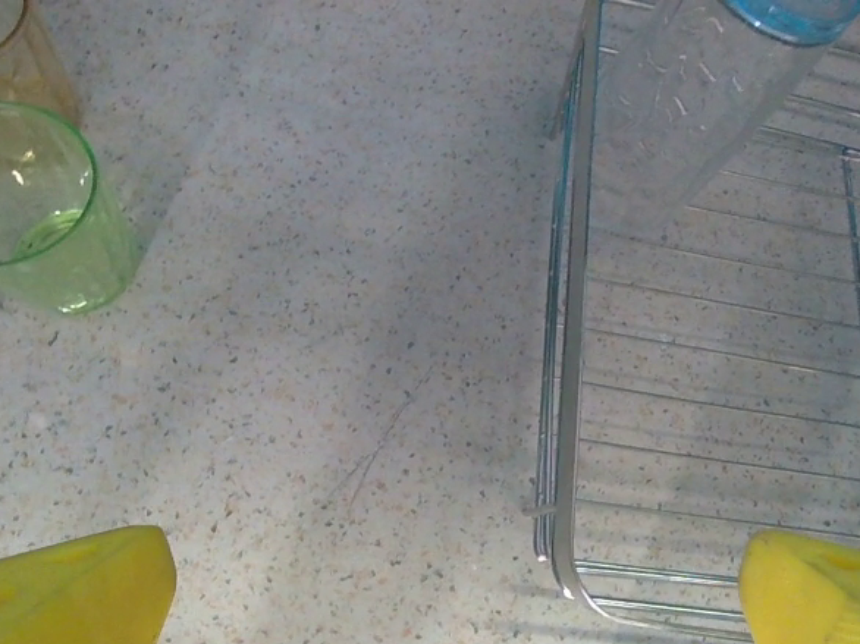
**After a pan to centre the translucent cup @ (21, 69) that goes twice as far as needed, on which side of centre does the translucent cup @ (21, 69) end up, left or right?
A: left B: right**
B: right

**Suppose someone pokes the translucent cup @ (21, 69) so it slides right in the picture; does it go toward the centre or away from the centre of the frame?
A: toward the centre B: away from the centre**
A: toward the centre

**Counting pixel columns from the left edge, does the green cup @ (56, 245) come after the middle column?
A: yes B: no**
B: no

